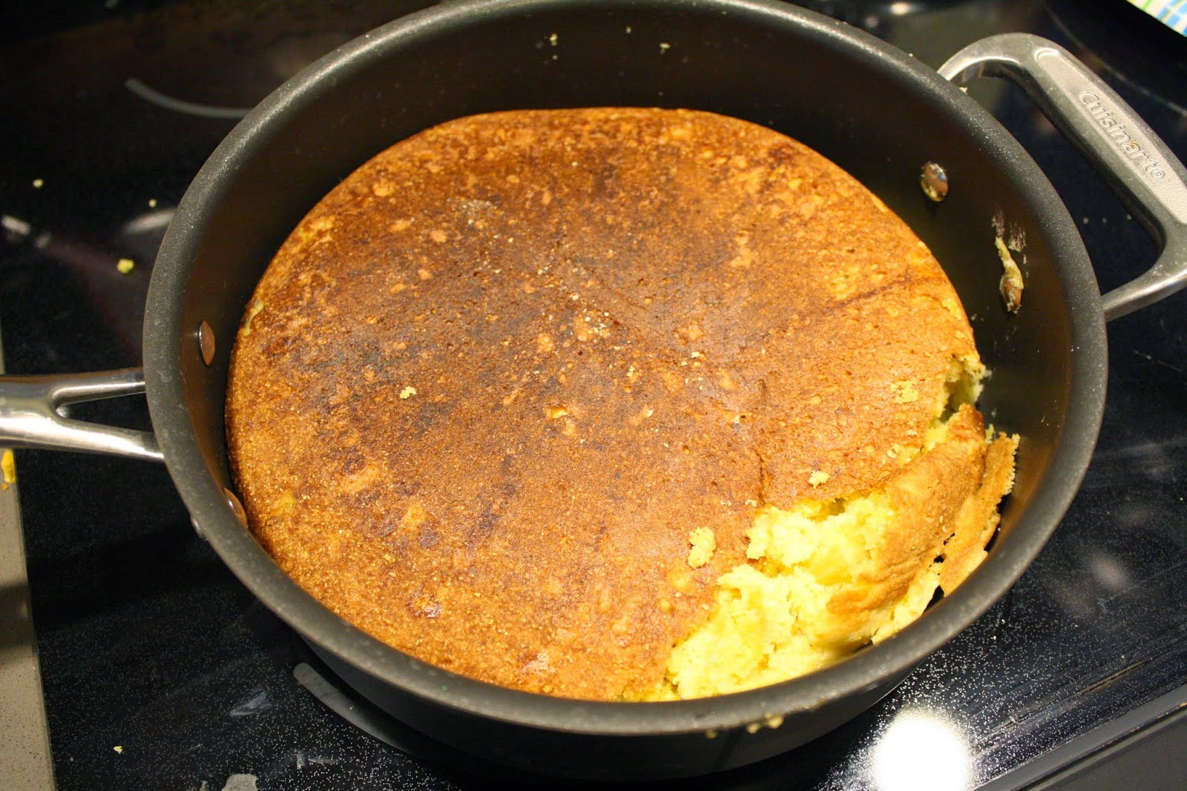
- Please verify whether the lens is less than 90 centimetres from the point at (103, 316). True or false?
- True.
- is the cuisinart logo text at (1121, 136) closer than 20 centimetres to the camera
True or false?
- False.
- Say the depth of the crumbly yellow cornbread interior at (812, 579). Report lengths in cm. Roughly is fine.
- It's roughly 40 centimetres from the lens.
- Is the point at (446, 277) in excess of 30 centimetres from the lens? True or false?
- True.
